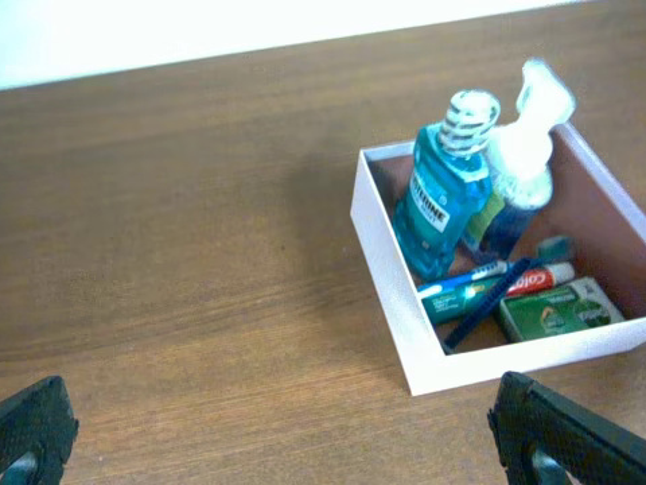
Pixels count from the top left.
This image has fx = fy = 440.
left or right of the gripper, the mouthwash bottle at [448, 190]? I'm going with right.
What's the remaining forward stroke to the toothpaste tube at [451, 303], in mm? Around 250 mm forward.
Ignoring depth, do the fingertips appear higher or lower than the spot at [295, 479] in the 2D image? The fingertips are higher in the 2D image.
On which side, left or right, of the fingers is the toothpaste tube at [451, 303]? For the toothpaste tube at [451, 303], it's right.
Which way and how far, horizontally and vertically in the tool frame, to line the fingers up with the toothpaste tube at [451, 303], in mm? Move 145 mm right and 144 mm down.
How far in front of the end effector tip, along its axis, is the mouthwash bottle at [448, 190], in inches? 9.1 in in the pointing direction.
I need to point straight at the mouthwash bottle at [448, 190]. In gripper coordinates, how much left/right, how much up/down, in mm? Shift 118 mm right and 33 mm down.
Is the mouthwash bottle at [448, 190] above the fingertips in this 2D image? Yes.
